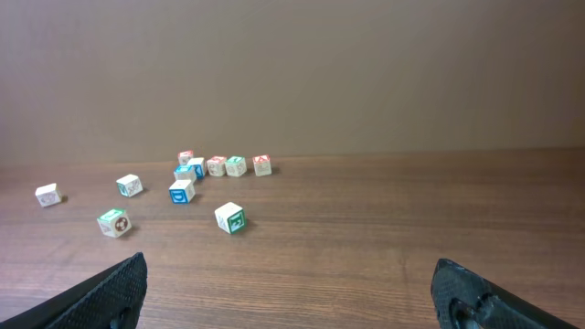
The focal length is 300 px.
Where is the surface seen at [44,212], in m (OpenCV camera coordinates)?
(-0.443, 0.088, 0.530)

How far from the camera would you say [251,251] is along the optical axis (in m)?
0.38

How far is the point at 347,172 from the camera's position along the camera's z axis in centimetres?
54.9

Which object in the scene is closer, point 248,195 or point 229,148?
point 248,195

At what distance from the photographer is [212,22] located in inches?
21.48

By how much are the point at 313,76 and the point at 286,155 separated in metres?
0.18

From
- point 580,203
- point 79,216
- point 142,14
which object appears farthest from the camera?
point 142,14

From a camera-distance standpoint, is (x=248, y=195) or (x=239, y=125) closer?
(x=248, y=195)

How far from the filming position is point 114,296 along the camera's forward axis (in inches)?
3.08

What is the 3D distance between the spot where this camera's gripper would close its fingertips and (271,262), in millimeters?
280

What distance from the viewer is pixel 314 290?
317mm

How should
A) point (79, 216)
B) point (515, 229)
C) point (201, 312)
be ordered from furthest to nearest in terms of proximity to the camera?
point (79, 216)
point (515, 229)
point (201, 312)

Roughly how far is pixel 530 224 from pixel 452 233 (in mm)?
101

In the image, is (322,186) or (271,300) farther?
(322,186)

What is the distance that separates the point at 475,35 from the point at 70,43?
2.524ft

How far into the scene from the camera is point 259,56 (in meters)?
0.56

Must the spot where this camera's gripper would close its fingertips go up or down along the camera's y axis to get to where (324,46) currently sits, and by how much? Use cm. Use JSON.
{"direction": "up", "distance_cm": 24.8}

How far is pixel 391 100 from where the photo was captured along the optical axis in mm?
564

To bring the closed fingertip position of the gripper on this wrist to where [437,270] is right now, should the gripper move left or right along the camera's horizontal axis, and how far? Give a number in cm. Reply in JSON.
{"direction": "right", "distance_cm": 4.7}

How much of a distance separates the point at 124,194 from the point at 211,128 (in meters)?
0.21

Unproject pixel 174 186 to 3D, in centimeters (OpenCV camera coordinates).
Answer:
(-19.6, 4.0, 50.3)

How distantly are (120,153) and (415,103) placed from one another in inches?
26.14

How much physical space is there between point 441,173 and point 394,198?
0.12 metres

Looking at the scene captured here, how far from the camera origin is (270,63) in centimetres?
56.5

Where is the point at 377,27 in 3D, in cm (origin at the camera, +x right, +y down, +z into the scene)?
(15.4, -23.6, 51.3)

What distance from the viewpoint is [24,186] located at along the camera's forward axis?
63.9 cm

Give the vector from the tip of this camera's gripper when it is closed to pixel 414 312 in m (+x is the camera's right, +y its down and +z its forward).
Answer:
(0.119, 0.107, 0.186)
